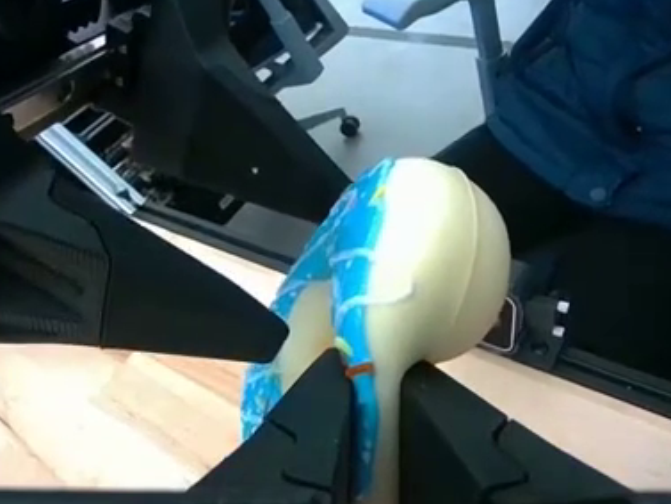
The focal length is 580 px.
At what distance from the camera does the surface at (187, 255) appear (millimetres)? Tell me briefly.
I'd estimate 109 mm.

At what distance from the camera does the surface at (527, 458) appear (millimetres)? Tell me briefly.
I'd estimate 65 mm.

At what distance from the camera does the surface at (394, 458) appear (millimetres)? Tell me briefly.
I'd estimate 90 mm.

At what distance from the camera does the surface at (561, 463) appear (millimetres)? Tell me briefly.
I'd estimate 64 mm.

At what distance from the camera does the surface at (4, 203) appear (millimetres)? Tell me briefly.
I'd estimate 100 mm.

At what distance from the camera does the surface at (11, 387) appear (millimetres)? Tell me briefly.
I'd estimate 382 mm.

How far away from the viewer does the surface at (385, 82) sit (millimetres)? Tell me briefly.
I'd estimate 2085 mm.

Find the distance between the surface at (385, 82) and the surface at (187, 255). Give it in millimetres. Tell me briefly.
Just about 2076 mm.

